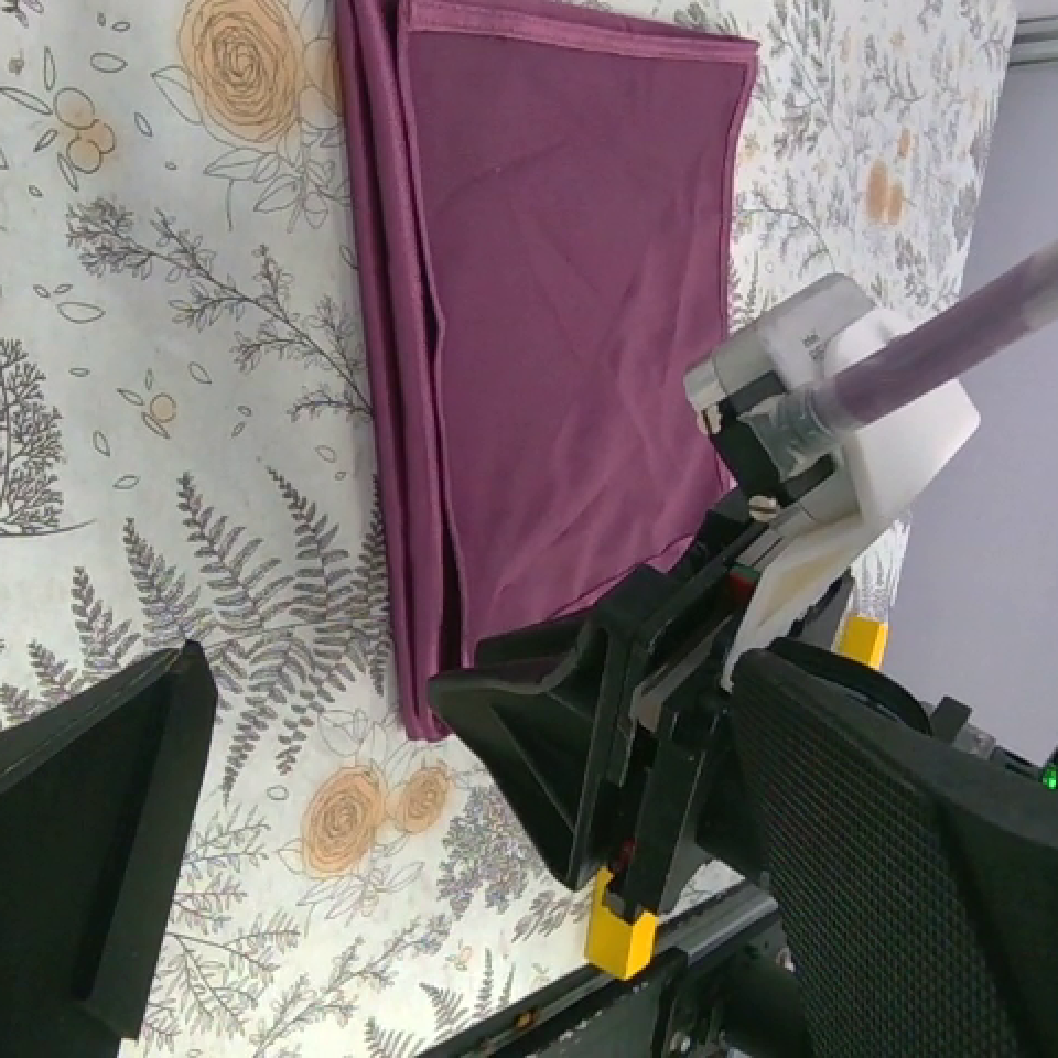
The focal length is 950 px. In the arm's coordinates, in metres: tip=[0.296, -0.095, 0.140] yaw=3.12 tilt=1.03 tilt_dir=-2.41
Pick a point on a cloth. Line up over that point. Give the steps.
Cloth: at (541, 186)
Where the gripper would land: (55, 531)
Error right in the image ≈ 0.187 m
Error up in the image ≈ 0.096 m
Image right, in the arm's axes = (cos(yaw), sin(yaw)) = (cos(3.12), sin(3.12)) = (-1.000, 0.022)
Image up, in the arm's axes = (-sin(yaw), cos(yaw)) = (-0.022, -1.000)
Move = error right × image right + error up × image up = 0.187 × (-1.000, 0.022) + 0.096 × (-0.022, -1.000) = (-0.189, -0.092) m
Goal = tip + move = (0.296, -0.095) + (-0.189, -0.092) = (0.107, -0.187) m
Distance to move = √((-0.189)² + (-0.092)²) = 0.210 m
Lined up to begin with (within 0.02 m)? 0.210 ≥ 0.02, so no
